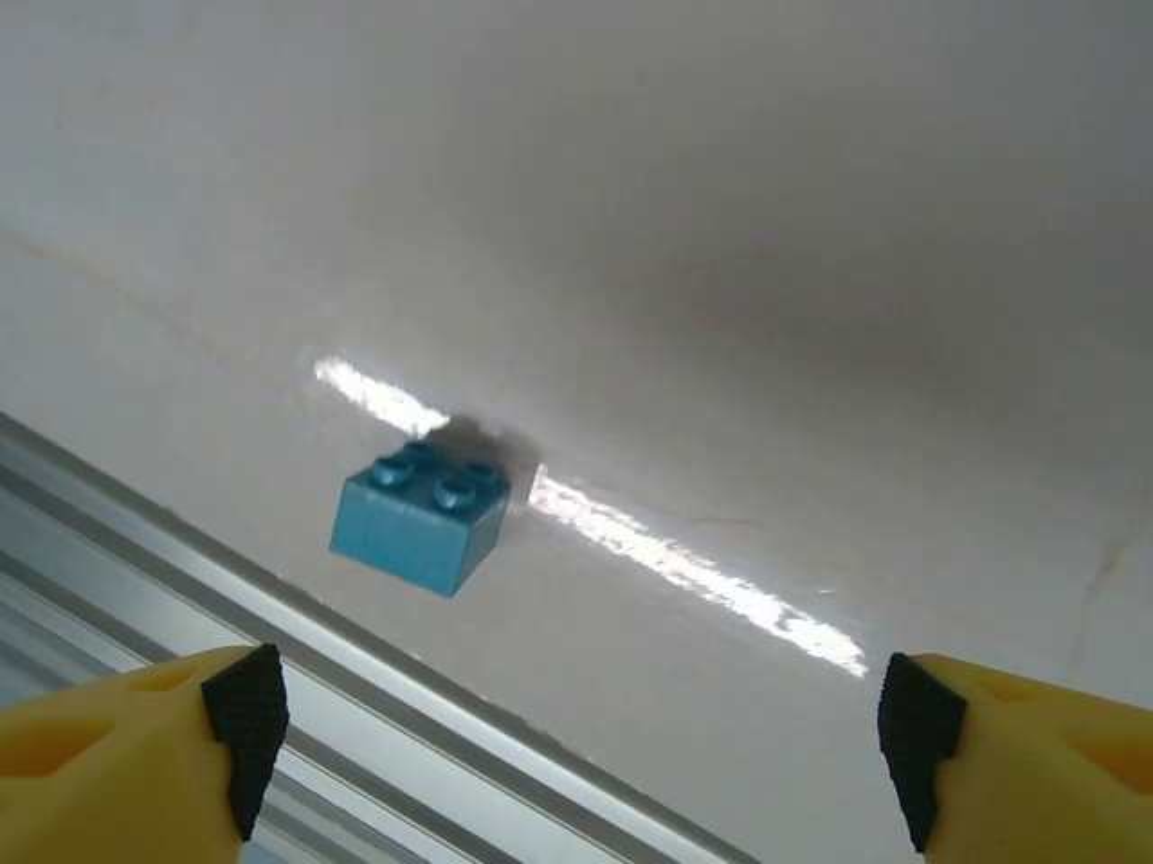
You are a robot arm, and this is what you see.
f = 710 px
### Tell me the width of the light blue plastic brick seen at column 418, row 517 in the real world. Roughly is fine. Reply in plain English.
Best guess: 42 mm.

